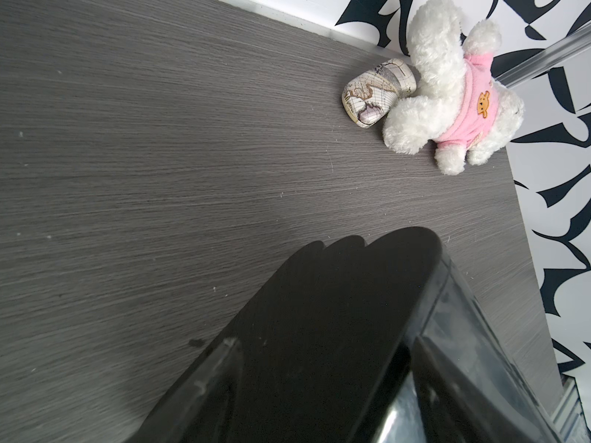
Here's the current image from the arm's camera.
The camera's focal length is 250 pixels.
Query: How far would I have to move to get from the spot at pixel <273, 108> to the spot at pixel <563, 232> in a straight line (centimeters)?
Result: 74.6 cm.
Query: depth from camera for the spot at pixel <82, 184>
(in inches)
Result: 8.3 in.
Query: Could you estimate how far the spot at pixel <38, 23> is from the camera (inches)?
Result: 8.5 in.
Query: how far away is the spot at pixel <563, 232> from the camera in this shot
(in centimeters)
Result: 54.3 cm.
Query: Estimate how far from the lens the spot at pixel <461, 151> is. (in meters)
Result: 0.394 m.
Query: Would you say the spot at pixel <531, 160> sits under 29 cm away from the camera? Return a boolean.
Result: False
